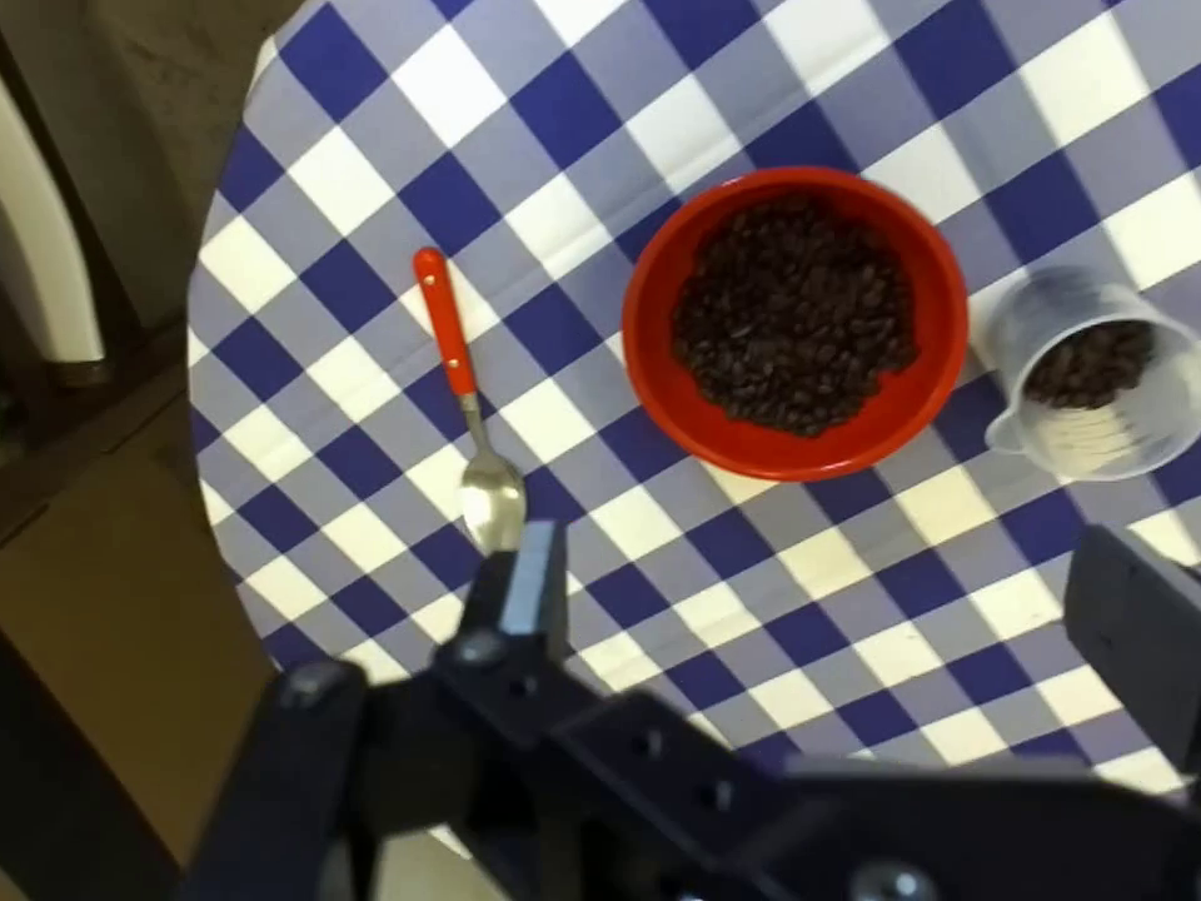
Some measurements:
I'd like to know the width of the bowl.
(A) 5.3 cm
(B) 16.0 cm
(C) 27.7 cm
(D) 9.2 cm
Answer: (B)
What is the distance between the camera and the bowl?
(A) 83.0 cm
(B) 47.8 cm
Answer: (B)
